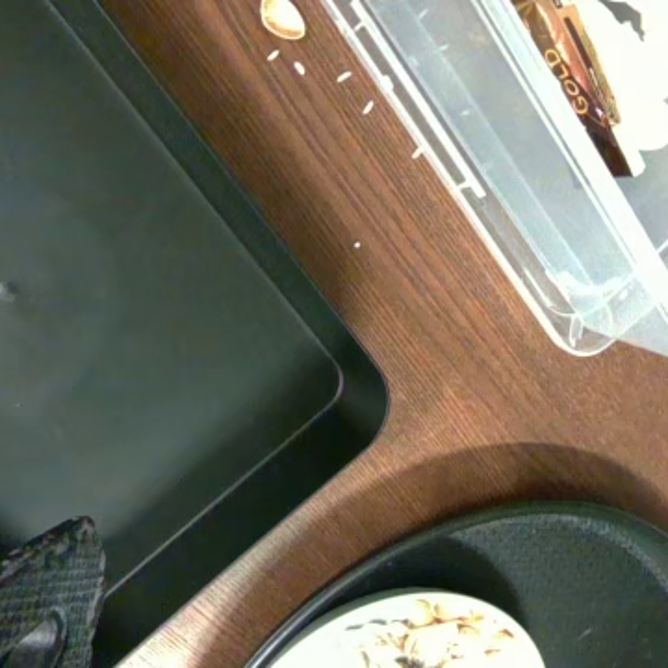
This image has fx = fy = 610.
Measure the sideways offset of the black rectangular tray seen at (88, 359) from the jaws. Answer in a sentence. The side offset from the fingertips to the black rectangular tray seen at (88, 359) works out to 12.9 centimeters to the left.
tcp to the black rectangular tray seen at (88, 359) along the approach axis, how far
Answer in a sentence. The black rectangular tray seen at (88, 359) lies ahead of the gripper tips, along the gripper axis, by 14.7 centimeters.
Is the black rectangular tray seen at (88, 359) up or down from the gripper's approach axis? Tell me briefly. It's down in the gripper's frame.
